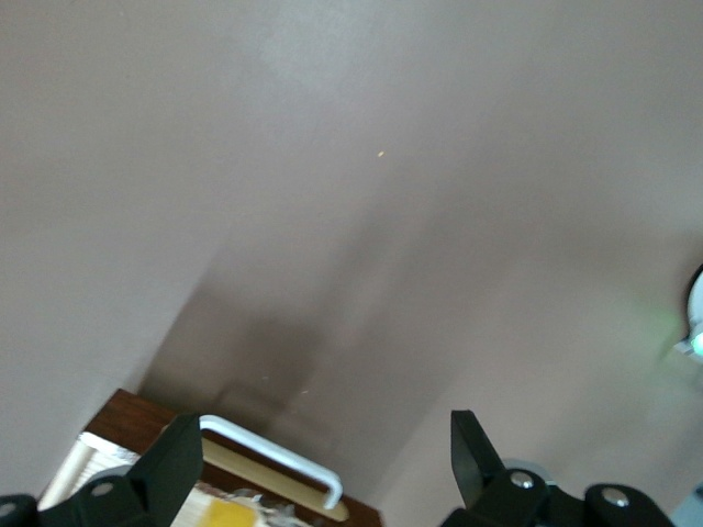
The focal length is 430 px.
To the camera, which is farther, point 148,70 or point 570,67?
point 570,67

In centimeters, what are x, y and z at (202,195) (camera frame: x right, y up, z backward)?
(-17.1, 7.8, -47.8)

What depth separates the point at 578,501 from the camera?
103 mm

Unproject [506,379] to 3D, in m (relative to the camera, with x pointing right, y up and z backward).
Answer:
(0.209, -0.156, -0.580)

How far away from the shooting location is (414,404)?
576mm

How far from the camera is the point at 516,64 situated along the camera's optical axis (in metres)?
0.476

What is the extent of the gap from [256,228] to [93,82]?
22.3cm

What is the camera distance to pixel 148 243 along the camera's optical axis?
485 mm

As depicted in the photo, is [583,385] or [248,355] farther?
[583,385]

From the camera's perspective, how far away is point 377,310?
53.5cm

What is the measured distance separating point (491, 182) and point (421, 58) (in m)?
0.163

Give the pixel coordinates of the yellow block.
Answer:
[231, 514]

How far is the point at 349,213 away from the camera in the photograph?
50.0 cm

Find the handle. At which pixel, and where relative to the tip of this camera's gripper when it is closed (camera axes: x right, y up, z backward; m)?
(268, 452), offset (-0.073, -0.124, -0.250)

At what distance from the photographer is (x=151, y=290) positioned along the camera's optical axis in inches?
19.66

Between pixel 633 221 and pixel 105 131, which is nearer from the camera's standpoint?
pixel 105 131

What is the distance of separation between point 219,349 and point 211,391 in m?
0.059

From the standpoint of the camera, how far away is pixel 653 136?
1.685 ft

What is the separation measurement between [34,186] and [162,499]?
0.473 metres
